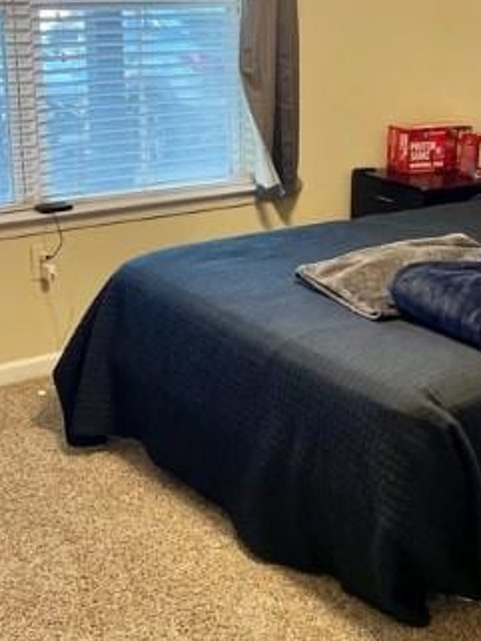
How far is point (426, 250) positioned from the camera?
10.2ft

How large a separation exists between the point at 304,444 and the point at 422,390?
1.18ft

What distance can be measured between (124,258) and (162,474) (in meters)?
1.11

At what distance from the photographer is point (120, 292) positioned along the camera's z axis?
3.32 m

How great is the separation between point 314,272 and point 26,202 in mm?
1339

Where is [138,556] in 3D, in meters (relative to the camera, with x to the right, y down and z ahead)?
(-0.25, 0.60, 2.89)

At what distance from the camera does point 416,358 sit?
253 centimetres

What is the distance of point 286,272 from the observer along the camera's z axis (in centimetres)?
319

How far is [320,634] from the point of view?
8.29 ft

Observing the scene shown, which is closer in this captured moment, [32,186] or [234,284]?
[234,284]

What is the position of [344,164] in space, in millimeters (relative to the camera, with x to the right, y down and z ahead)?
(443, -666, 4604)

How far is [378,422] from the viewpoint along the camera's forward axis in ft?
7.89

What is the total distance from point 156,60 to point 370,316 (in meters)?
1.75

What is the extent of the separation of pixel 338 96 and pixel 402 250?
1.58m

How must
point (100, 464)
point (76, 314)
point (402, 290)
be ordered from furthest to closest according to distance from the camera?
point (76, 314), point (100, 464), point (402, 290)

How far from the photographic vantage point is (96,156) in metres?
4.07

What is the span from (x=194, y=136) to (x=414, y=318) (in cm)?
179

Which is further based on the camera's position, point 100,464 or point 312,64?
point 312,64

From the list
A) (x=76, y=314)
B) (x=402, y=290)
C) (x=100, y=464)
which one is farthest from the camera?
(x=76, y=314)

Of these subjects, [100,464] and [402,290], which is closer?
[402,290]

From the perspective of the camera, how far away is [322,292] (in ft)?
9.83

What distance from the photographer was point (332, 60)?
4431 mm

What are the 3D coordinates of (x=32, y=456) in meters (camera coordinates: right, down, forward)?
(-0.63, 0.41, 3.47)
